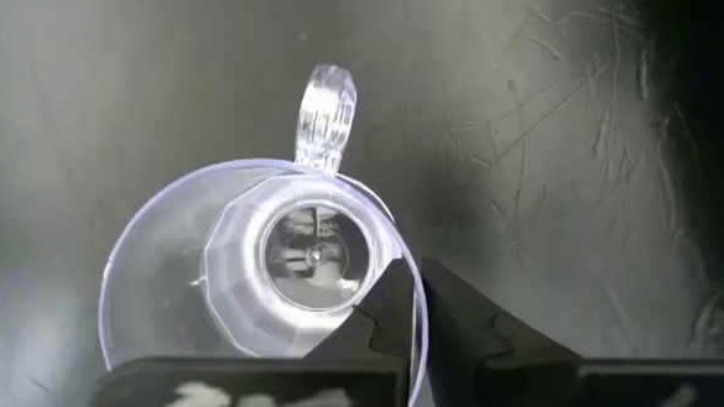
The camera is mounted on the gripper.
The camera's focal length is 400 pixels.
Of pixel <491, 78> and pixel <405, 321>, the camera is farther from pixel <491, 78>.
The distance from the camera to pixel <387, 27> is 15.9 centimetres.
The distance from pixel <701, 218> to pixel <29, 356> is 31.8 centimetres.
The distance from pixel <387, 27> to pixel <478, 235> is 9.1 centimetres.
